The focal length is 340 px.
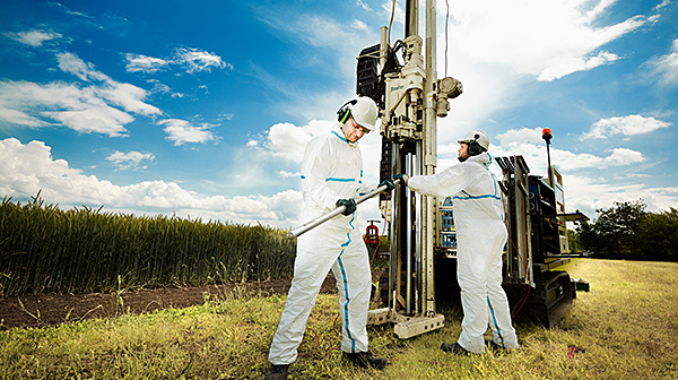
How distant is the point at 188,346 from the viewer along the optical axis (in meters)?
3.17

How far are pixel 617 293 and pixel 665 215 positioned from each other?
21.1m

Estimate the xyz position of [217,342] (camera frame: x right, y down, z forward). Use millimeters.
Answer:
(-1150, 1439, 3250)

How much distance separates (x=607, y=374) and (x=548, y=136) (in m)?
4.16

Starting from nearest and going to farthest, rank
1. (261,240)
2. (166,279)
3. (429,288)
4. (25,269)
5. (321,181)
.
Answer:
(321,181), (429,288), (25,269), (166,279), (261,240)

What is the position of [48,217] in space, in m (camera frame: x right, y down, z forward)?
(-4.43, 0.42, 5.22)

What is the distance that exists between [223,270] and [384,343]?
181 inches

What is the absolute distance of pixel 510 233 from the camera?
13.3 ft

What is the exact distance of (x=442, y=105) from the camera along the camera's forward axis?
4180 mm

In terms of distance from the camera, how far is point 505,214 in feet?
13.7

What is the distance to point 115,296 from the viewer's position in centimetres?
515

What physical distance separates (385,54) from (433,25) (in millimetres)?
698

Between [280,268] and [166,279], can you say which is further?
[280,268]

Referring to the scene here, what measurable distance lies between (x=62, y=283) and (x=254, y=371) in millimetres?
4225

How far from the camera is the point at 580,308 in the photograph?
5738 millimetres

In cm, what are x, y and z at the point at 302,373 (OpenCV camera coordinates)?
(-29, 147, 274)

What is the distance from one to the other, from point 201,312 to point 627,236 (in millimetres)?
32680

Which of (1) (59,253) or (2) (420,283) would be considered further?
(1) (59,253)

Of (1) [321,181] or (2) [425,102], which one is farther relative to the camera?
(2) [425,102]

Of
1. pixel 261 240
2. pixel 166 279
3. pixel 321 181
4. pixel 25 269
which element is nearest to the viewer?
pixel 321 181

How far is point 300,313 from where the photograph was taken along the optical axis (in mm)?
2654

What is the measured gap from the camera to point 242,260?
7.46m

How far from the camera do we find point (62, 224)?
523 cm
